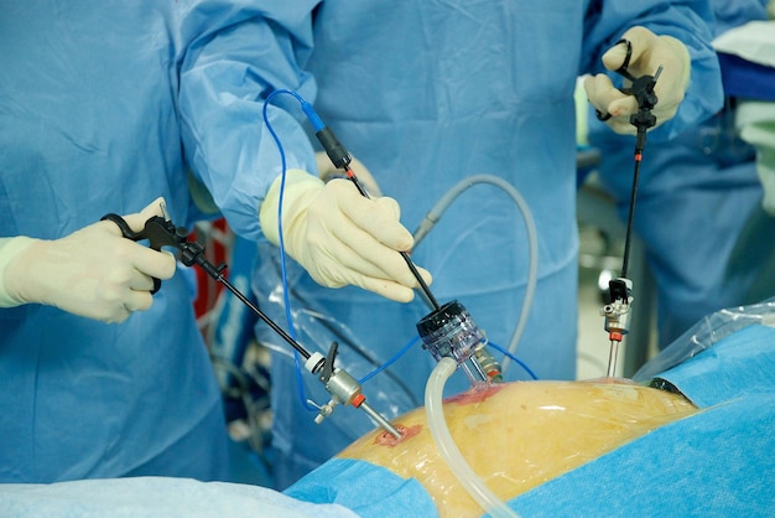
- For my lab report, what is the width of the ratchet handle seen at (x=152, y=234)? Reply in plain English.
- The ratchet handle seen at (x=152, y=234) has a width of 0.08 meters.
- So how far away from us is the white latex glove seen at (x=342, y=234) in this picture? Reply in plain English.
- The z-distance from the camera to the white latex glove seen at (x=342, y=234) is 1.20 meters.
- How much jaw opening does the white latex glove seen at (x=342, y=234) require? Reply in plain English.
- A gripper closing on the white latex glove seen at (x=342, y=234) needs an opening of about 0.09 meters.
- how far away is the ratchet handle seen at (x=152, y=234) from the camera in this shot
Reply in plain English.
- Seen from the camera, the ratchet handle seen at (x=152, y=234) lies at a depth of 1.22 meters.
